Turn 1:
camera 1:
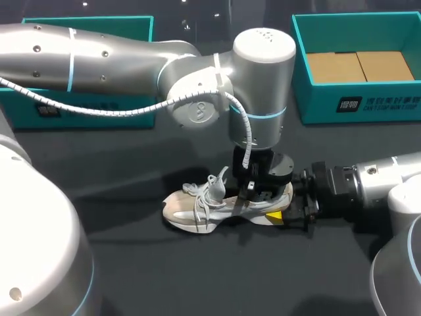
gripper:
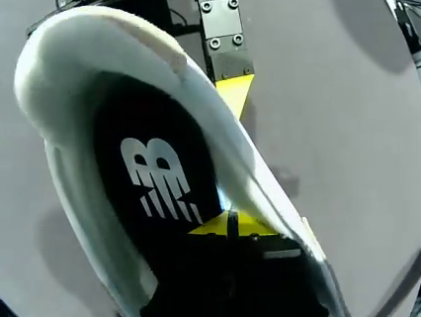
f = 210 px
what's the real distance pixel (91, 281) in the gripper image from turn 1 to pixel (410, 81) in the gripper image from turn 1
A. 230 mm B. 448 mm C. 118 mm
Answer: B
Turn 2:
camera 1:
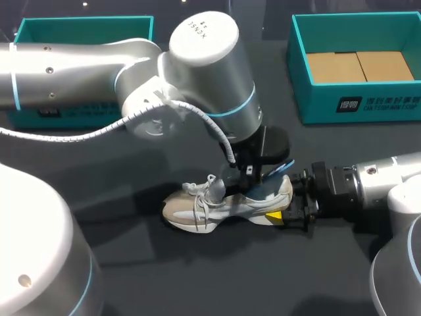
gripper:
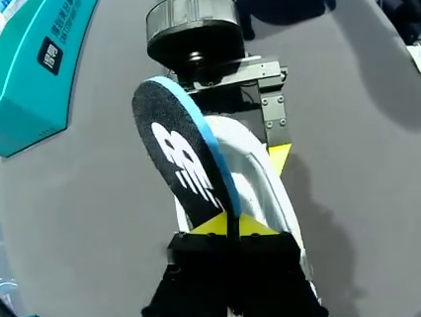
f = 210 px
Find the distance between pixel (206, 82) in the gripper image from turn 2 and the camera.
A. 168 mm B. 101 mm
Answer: A
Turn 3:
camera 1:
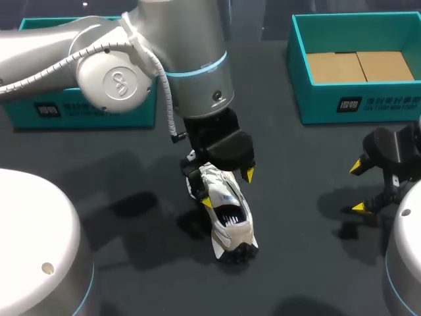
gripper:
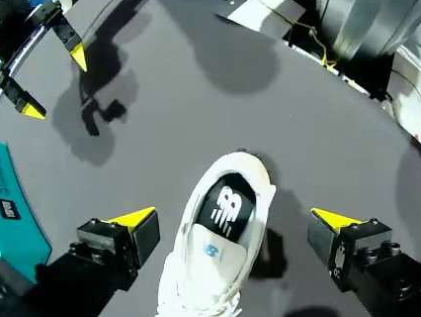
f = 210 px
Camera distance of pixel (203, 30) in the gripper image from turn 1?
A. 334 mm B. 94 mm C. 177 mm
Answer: B
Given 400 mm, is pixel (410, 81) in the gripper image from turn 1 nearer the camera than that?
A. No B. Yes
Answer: B
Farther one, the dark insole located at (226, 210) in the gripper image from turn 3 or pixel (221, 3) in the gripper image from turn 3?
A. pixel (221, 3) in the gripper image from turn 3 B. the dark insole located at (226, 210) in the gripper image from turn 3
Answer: A
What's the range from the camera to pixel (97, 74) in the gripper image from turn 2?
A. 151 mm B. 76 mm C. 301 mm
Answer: C
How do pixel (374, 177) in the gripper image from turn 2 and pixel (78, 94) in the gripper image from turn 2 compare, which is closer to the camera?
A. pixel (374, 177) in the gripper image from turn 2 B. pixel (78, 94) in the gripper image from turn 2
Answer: A
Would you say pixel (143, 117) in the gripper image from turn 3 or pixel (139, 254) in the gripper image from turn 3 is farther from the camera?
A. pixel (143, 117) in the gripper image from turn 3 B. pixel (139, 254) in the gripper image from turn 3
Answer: A
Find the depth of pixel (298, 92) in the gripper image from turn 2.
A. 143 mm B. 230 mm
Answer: B
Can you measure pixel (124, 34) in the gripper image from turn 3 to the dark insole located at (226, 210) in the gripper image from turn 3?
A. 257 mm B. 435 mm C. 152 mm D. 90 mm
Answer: B
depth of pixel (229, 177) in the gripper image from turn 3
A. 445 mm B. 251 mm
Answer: B
